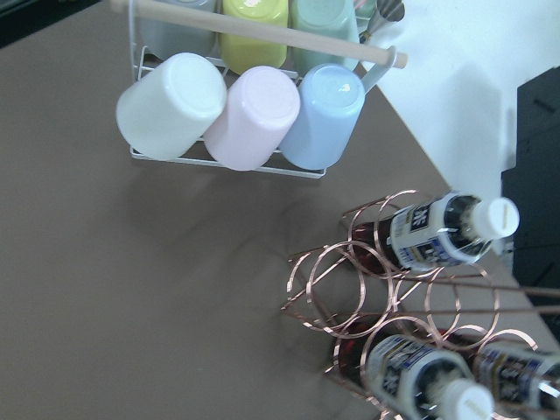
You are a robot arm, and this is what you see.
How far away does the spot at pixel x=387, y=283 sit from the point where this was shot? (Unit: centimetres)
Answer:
~55.7 cm.
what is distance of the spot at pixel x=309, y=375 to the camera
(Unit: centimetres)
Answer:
~49.5 cm.
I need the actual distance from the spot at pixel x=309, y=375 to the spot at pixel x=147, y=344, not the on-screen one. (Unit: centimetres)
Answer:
~19.7 cm.
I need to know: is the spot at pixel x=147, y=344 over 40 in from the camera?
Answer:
No.
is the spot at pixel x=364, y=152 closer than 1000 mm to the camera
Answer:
Yes.
